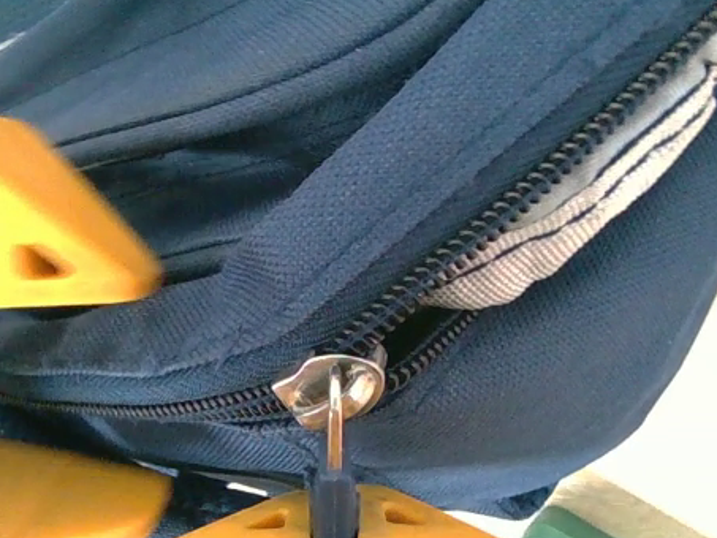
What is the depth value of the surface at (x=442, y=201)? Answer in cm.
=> 8.7 cm
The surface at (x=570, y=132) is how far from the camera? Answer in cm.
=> 8.6 cm
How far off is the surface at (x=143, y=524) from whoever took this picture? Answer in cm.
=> 9.6 cm
